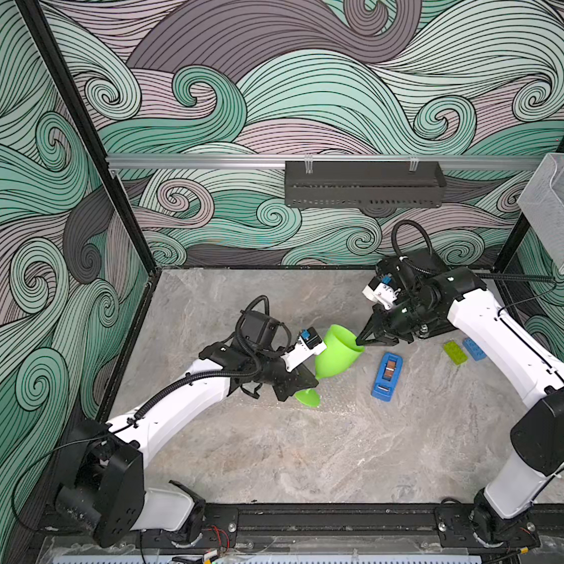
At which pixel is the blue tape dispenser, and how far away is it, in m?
(388, 374), 0.936 m
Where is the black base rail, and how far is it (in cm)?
(207, 521), 75.0 cm
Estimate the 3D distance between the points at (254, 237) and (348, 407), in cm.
61.7
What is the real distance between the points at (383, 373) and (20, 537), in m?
0.83
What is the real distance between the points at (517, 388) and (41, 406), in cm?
89.9
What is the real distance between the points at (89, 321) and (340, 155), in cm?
78.5
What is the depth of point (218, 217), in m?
1.14
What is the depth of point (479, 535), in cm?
70.8
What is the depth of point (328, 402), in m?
0.93
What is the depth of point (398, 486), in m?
0.81
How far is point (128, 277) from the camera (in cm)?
114.8
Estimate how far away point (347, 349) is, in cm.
72.1
